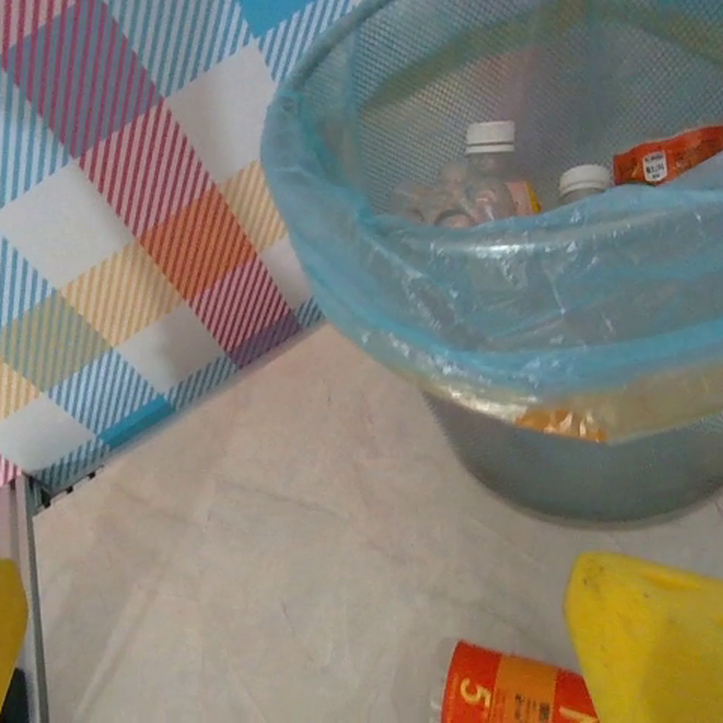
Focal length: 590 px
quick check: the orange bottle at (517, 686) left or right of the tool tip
The orange bottle at (517, 686)? right.
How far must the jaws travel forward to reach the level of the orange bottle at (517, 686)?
13.0 cm.
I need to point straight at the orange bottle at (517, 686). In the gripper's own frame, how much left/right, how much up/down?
Move 11.8 cm to the right and 20.9 cm down.
